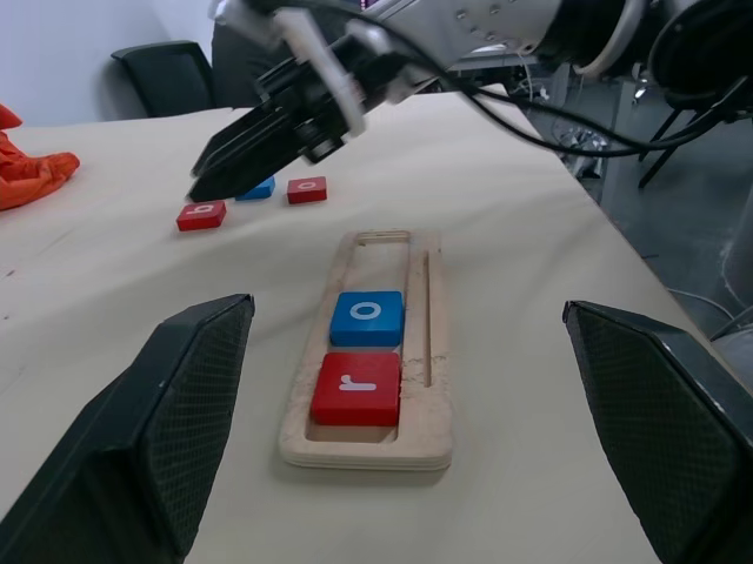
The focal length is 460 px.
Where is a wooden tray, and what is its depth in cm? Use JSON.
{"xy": [414, 445], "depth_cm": 15.2}
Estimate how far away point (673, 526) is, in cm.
6.7
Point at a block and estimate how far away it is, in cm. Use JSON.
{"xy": [357, 393], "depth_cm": 16.6}
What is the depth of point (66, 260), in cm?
31.0
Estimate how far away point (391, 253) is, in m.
0.269
